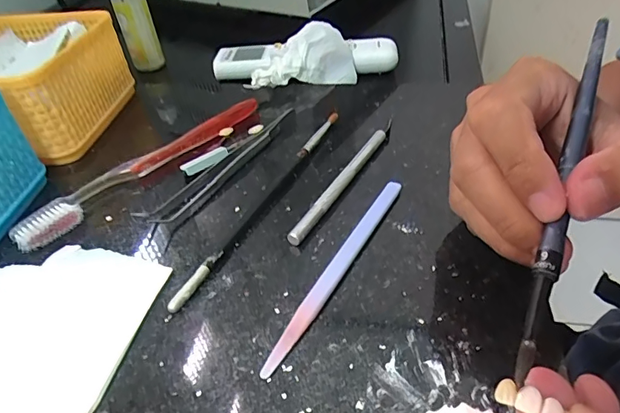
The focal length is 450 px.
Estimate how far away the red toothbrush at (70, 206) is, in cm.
30.4
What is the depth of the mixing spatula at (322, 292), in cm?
23.1
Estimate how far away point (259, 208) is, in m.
0.271
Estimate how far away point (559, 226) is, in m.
0.168
